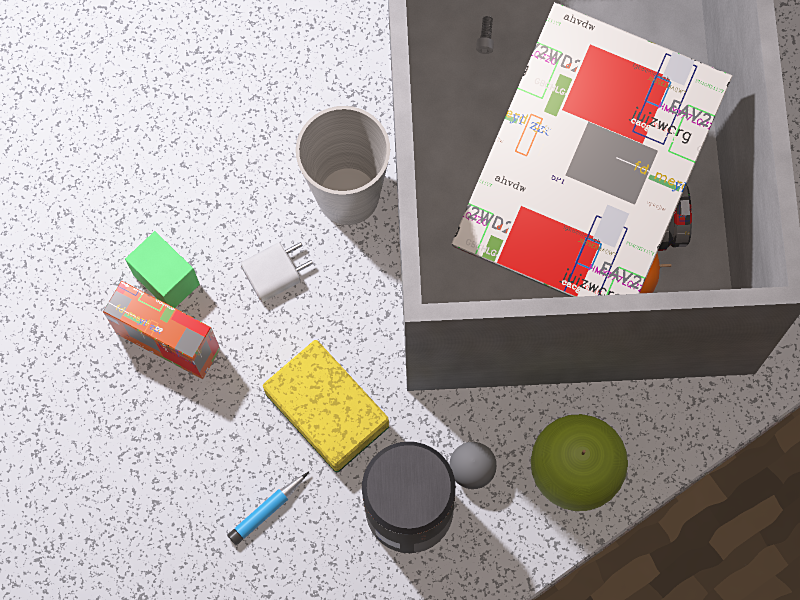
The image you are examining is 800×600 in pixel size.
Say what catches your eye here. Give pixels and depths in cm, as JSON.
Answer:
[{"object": "block", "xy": [162, 270], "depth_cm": 151.7}, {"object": "sponge", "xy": [326, 405], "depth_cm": 149.9}]

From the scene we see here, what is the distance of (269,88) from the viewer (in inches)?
63.60

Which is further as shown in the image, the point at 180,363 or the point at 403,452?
the point at 180,363

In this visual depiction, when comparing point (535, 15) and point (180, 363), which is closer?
point (180, 363)

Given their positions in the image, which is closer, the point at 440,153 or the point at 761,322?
the point at 761,322

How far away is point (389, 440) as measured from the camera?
152.3 centimetres

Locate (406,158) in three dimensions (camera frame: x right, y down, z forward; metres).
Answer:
(0.005, -0.108, 1.360)

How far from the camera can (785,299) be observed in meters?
1.32

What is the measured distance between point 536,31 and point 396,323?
0.994 ft

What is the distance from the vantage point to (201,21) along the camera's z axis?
1.64 m

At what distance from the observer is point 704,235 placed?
1568mm

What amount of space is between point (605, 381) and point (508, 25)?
34.2 centimetres

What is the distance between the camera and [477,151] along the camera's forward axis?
159.3cm

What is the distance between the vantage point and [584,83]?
1407 mm

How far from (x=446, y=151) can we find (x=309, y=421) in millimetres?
280

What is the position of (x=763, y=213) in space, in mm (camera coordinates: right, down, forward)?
(286, -68, 1406)

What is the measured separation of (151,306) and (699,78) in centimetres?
48.4

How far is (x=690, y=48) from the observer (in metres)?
1.62
